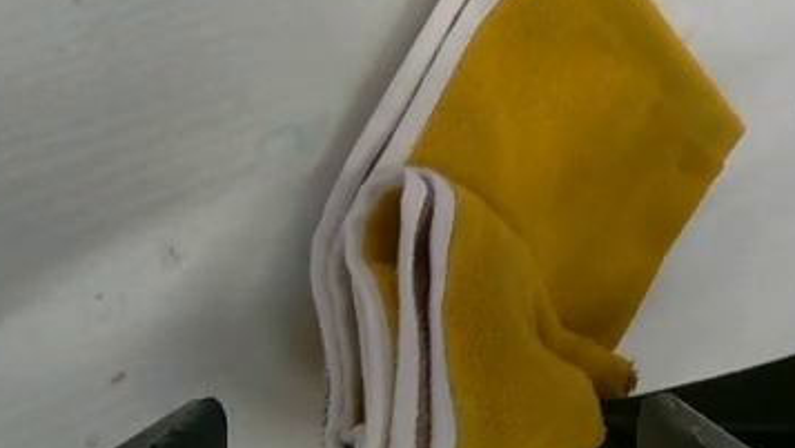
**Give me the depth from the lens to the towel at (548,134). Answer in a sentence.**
It's about 240 mm away.

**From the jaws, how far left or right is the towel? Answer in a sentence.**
It comes to 27 mm to the right.

